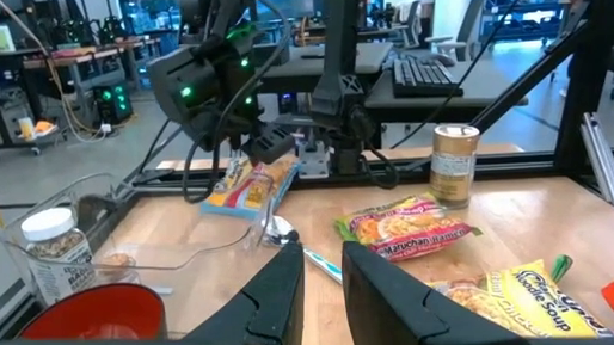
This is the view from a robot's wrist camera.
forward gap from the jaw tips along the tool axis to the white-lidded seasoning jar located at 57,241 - 23.4 centimeters.
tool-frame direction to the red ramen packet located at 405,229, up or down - Down.
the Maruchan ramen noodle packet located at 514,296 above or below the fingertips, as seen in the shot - Below.
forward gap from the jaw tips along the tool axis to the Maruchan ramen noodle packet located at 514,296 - 17.4 centimeters.
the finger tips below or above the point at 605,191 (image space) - Below.
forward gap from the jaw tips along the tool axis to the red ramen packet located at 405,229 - 30.6 centimeters.
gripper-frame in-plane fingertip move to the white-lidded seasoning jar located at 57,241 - Left by 22.9 centimeters, down by 12.2 centimeters.
